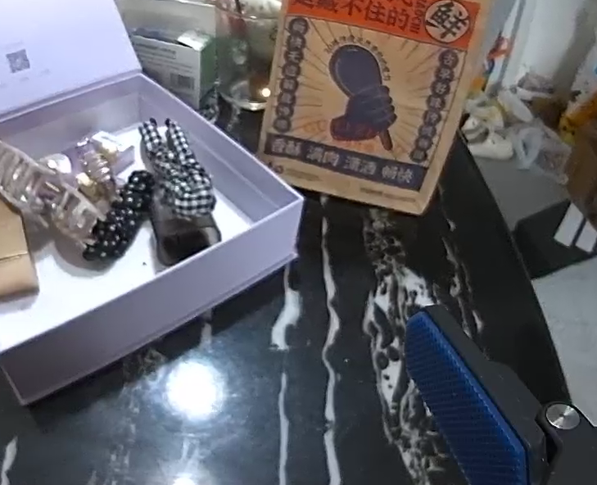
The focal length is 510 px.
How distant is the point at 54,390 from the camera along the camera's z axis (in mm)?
273

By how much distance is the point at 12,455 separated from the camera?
0.784 ft

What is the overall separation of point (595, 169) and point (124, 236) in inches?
68.98

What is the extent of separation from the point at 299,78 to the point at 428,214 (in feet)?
0.55

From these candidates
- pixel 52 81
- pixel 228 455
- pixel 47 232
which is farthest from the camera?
pixel 52 81

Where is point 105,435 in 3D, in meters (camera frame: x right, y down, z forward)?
(-0.106, 0.116, 0.264)

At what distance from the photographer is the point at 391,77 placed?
35.7 centimetres

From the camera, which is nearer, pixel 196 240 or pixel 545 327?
pixel 196 240

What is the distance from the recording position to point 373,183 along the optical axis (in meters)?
0.42

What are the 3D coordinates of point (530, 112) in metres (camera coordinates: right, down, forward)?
(1.011, -0.501, 1.948)

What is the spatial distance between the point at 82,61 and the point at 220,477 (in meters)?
0.36

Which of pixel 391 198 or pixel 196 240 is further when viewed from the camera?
pixel 391 198

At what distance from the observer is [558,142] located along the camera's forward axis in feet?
6.06

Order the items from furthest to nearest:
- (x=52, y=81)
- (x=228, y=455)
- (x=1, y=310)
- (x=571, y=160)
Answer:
(x=571, y=160) → (x=52, y=81) → (x=1, y=310) → (x=228, y=455)

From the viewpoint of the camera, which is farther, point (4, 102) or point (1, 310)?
point (4, 102)

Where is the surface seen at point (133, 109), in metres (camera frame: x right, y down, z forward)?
(-0.158, -0.127, 0.455)

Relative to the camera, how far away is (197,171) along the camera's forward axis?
0.34 m

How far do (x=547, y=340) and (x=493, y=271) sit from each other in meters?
0.08

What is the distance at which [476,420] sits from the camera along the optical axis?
0.09m

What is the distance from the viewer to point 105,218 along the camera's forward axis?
1.062ft

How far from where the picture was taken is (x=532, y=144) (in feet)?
6.05

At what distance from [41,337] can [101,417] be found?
65mm

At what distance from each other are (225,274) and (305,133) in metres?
0.14
